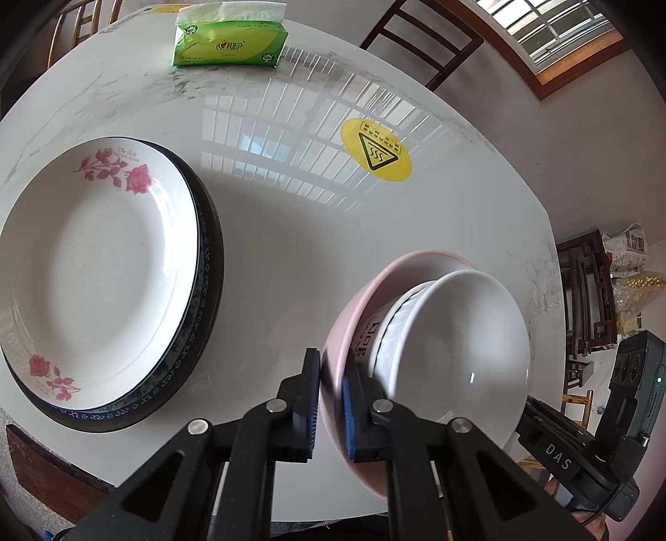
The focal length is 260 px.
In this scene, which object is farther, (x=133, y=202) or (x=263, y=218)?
(x=263, y=218)

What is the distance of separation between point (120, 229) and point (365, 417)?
0.582 feet

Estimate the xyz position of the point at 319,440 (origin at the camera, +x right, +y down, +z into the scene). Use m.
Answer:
(-0.006, 0.115, 0.167)

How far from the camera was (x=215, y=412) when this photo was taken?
0.143 metres

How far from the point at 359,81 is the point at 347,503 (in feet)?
1.710

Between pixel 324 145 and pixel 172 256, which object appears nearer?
pixel 172 256

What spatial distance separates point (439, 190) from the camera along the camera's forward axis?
29.6 centimetres

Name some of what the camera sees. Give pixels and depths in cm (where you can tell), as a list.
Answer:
- pink bowl (354,308)
- counter (291,233): 19.4 cm
- white bowl (458,354): 14.9 cm
- rose plate (95,271)
- dark plate (208,266): 13.4 cm

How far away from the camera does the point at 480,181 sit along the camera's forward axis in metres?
0.371

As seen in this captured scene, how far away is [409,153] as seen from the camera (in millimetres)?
289

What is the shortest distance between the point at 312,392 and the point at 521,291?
43.4 cm

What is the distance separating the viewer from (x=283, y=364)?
0.170 m

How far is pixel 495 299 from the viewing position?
131mm

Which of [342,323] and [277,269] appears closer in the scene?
[342,323]

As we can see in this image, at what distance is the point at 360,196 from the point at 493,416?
215 mm

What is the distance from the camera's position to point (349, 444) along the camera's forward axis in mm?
66

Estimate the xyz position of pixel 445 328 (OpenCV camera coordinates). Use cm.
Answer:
(7.5, 2.6, 15.0)

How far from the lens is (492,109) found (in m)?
0.793
